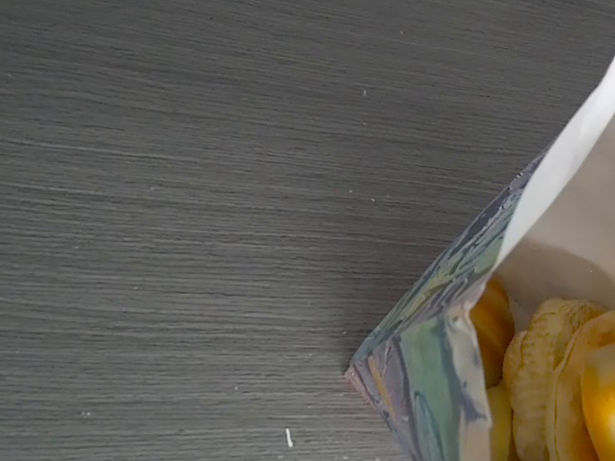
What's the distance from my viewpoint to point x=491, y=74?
15.6in.
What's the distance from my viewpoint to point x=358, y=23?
15.9in.
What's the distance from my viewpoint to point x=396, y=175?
14.7in.
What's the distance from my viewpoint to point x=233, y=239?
14.2in.
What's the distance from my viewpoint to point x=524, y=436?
8.9in.
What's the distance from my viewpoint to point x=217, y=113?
15.1in.
